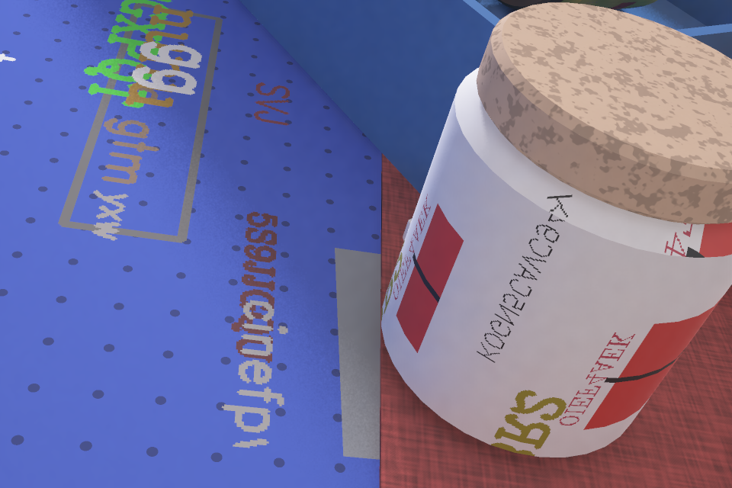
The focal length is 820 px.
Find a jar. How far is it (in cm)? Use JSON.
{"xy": [566, 229], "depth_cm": 18.0}
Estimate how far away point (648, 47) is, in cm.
21.1
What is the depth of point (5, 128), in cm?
29.1
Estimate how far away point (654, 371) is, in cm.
21.2
